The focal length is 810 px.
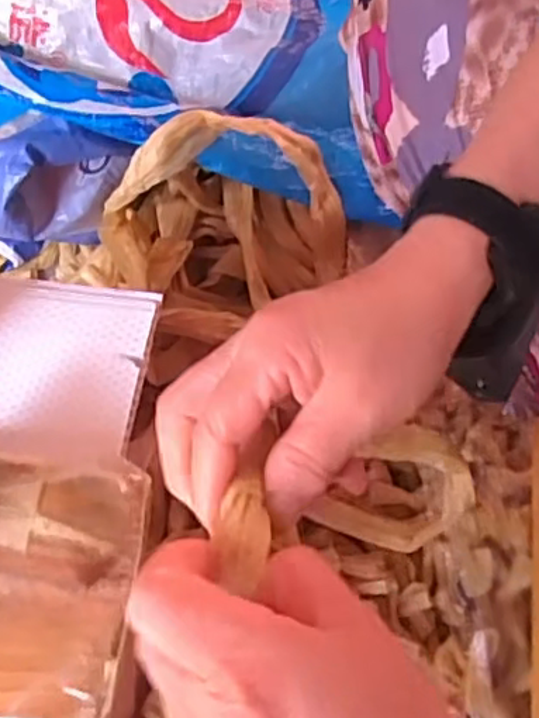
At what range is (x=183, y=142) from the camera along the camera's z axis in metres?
0.601

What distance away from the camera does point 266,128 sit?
23.33 inches

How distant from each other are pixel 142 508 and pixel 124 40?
43.5cm

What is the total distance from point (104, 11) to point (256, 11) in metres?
0.129

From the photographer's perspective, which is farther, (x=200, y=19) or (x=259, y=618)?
(x=200, y=19)

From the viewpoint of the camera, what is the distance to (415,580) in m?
0.574

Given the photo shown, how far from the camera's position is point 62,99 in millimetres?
593

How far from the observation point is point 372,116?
451 millimetres

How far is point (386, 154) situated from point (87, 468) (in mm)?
243

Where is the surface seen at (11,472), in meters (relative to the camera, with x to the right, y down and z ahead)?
(-0.106, 0.044, 0.351)

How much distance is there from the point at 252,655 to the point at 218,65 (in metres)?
0.509

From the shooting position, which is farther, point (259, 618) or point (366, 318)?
point (366, 318)

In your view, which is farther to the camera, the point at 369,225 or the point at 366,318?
the point at 369,225

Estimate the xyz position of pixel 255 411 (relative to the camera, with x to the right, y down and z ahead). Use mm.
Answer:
(-5, 17, 295)

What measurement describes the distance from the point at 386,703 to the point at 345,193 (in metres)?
0.453

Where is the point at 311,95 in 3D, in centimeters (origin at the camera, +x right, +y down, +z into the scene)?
(3.6, -22.2, 65.3)

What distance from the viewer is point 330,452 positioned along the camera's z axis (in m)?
0.296

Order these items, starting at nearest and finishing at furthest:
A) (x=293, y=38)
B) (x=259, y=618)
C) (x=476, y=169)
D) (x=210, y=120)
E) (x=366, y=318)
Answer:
(x=259, y=618), (x=366, y=318), (x=476, y=169), (x=210, y=120), (x=293, y=38)

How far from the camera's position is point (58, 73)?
60.9 centimetres

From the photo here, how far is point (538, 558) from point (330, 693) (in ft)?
1.123

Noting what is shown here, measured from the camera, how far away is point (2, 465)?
0.352 meters

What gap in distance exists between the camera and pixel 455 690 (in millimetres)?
547

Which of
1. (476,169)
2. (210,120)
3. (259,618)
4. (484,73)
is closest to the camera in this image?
(259,618)
